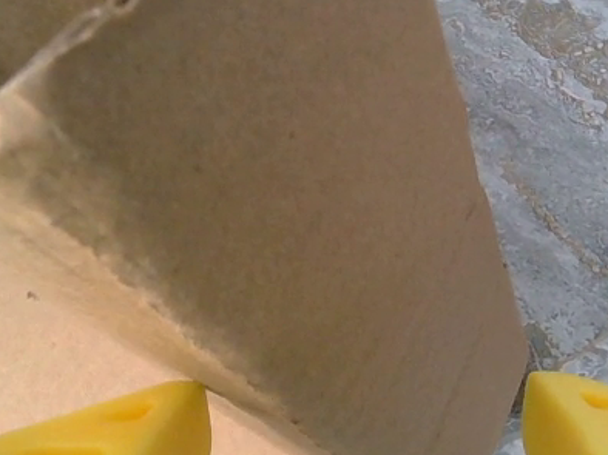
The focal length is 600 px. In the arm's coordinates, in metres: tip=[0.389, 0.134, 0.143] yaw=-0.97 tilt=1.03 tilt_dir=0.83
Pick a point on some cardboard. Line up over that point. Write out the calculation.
Cardboard: pixel (173, 5)
Going straight down, the gripper lands at: (365, 404)
Error right in the image ≈ 0.008 m (measured in the arm's xy plane; from this camera angle, the point appears left of the landing spot)
Error up in the image ≈ 0.020 m
Image right, in the arm's axes = (cos(yaw), sin(yaw)) = (cos(-0.97), sin(-0.97)) = (0.565, -0.825)
Image up, in the arm's axes = (-sin(yaw), cos(yaw)) = (0.825, 0.565)
Move = error right × image right + error up × image up = 0.008 × (0.565, -0.825) + 0.020 × (0.825, 0.565) = (0.021, 0.005) m
Goal = tip + move = (0.389, 0.134) + (0.021, 0.005) = (0.410, 0.139) m
Length of the move = √(0.021² + 0.005²) = 0.022 m
Lined up before the move (within 0.02 m)? 0.022 ≥ 0.02, so no
